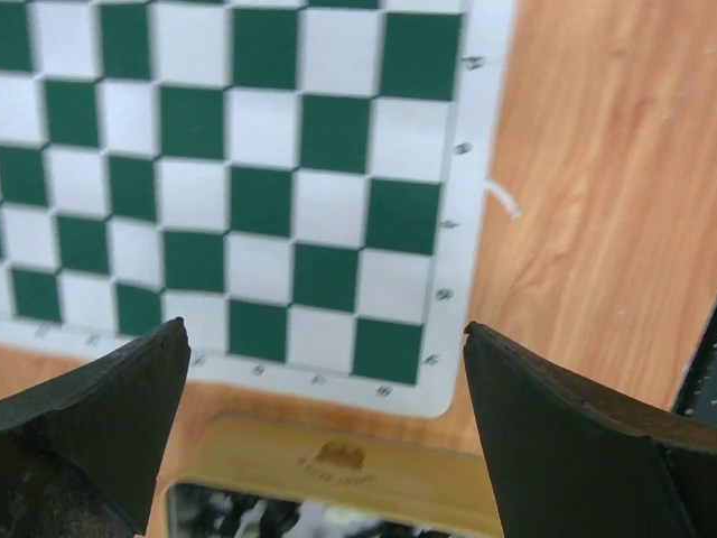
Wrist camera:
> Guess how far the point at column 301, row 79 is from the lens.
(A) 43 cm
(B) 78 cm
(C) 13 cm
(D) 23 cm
D
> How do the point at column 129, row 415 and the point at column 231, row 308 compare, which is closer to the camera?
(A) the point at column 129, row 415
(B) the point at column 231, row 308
A
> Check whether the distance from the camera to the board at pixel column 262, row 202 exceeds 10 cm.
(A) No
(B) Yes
B
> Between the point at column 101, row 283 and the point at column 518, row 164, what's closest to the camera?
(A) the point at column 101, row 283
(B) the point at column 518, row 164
B
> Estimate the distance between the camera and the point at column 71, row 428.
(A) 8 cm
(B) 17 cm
A
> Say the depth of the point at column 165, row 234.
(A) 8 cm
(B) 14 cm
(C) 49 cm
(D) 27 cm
D
